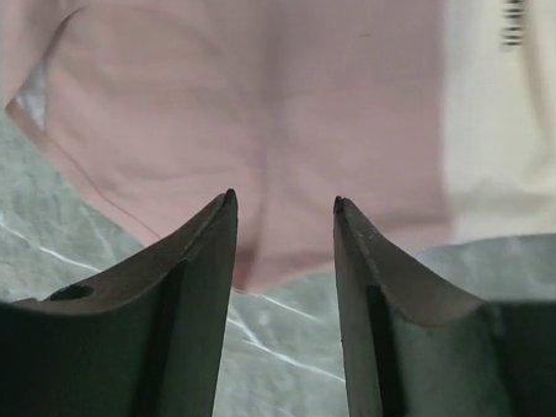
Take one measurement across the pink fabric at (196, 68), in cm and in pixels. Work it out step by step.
Real span ~ 20.5 cm
Opposite edges: (2, 72), (441, 65)
Apparent span = sqrt((441 - 2)**2 + (72 - 65)**2) = 439 px
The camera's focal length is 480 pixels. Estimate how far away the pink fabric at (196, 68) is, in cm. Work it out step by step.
Depth = focal length * real span / apparent span = 480 * 20.5 / 439 = 22.4 cm
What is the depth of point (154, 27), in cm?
21.8
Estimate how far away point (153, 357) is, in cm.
7.1
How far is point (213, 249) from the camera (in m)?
0.112
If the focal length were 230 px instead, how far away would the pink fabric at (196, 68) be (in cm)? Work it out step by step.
Depth = focal length * real span / apparent span = 230 * 20.5 / 439 = 10.7 cm
